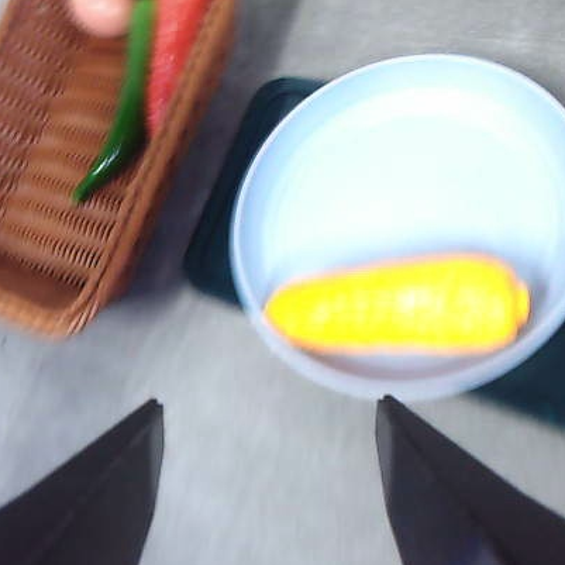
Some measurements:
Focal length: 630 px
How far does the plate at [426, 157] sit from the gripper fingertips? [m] The fingertips are 0.288 m from the plate at [426, 157].
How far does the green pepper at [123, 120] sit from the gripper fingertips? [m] The fingertips are 0.361 m from the green pepper at [123, 120].
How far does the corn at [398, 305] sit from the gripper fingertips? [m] The fingertips are 0.203 m from the corn at [398, 305].
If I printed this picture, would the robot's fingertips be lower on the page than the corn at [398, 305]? Yes.
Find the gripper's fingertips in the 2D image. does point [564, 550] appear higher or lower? Point [564, 550] is lower in the 2D image.
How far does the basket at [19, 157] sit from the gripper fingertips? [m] The fingertips are 0.445 m from the basket at [19, 157].
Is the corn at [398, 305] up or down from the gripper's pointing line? In the gripper's own frame, pointing straight at the corn at [398, 305] requires the gripper to move down.
